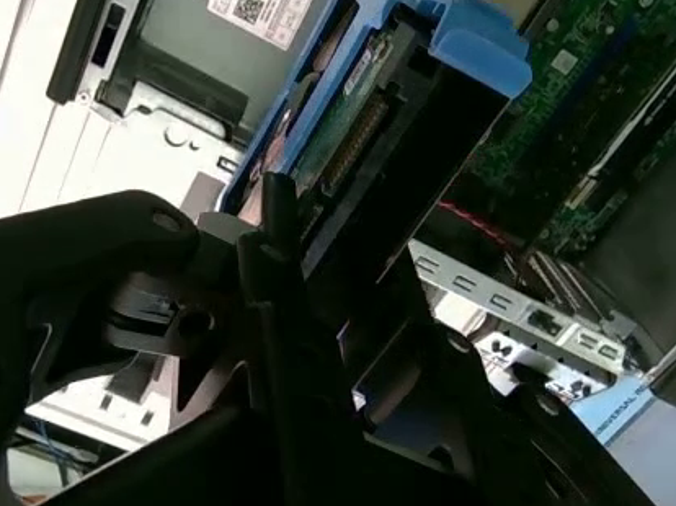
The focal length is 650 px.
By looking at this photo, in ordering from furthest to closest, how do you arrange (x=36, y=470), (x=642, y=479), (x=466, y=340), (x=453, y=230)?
(x=36, y=470) > (x=642, y=479) > (x=453, y=230) > (x=466, y=340)

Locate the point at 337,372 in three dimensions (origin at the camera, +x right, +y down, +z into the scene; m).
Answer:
(0.000, 0.017, 0.091)

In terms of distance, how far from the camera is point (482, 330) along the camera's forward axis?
1.265 feet

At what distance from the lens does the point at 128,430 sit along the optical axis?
0.57 m

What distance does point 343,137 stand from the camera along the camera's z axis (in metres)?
0.14

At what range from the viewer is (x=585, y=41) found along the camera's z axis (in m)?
0.42

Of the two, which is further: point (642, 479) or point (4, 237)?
point (642, 479)

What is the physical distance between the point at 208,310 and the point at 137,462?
0.04 metres

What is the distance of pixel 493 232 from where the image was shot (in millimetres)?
319

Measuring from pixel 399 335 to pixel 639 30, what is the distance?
1.206ft

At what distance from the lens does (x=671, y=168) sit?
45.1 cm

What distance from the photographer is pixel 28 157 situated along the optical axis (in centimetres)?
45.4

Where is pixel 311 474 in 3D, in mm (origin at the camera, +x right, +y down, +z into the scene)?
(-3, 25, 71)

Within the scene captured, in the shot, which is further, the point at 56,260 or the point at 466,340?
the point at 466,340

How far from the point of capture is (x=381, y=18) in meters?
0.14

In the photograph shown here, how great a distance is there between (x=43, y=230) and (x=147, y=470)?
0.04 meters

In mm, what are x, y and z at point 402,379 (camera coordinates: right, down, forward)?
(12, 24, 123)

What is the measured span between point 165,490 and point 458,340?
0.07 m

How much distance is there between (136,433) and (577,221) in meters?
0.42

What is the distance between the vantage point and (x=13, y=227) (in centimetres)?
8.8

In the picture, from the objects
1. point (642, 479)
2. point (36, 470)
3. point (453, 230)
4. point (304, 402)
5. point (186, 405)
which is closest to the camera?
point (304, 402)

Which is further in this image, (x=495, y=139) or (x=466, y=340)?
(x=495, y=139)

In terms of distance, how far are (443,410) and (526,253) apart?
1.053ft
